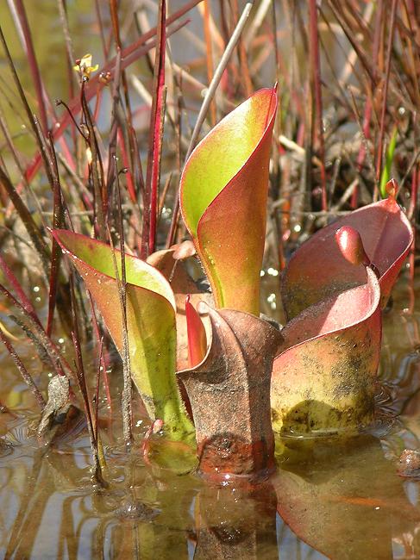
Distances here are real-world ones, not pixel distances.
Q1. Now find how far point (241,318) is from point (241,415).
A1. about 4.5 cm

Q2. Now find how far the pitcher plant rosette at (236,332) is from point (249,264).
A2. about 4.2 cm

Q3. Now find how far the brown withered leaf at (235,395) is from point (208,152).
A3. about 10.3 cm

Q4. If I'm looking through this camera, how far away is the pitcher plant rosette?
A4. about 50.6 cm

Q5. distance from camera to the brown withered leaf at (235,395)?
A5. about 52.1 cm

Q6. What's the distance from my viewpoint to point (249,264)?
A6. about 53.7 cm

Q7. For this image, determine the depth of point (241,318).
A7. about 50.7 cm

